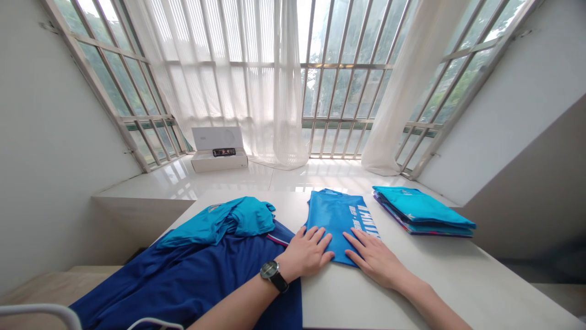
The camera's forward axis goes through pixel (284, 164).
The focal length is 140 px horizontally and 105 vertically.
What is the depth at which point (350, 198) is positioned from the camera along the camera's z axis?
587 mm

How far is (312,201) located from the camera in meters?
0.565

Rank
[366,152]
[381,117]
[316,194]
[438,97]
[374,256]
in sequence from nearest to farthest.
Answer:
1. [374,256]
2. [316,194]
3. [438,97]
4. [381,117]
5. [366,152]

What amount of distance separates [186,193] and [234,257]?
4.615 ft

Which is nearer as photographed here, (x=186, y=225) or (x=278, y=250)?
(x=278, y=250)

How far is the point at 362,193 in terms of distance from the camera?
2.458ft

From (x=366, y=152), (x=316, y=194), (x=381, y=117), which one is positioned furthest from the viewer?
(x=366, y=152)

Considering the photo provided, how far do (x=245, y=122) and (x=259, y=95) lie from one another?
0.273m

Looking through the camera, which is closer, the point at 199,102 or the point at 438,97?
the point at 438,97

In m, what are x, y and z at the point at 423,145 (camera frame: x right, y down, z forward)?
(0.832, -0.152, 0.851)

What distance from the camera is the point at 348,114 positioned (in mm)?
1065

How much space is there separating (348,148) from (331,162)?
0.212 m

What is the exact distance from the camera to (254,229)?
0.415 meters

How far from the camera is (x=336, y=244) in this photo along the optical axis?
0.390m

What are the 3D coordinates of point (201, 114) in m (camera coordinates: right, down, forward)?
(-0.631, -0.497, 1.064)

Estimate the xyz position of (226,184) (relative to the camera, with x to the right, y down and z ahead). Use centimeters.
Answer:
(-64.3, 28.8, 154.1)

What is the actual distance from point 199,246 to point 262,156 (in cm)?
90.6

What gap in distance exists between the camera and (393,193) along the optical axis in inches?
20.61

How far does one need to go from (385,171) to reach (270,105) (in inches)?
39.62

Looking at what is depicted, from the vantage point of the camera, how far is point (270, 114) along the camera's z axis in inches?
39.98

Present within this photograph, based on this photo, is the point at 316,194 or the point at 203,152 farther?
the point at 203,152

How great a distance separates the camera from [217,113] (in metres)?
1.069

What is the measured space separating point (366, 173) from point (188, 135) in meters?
1.456
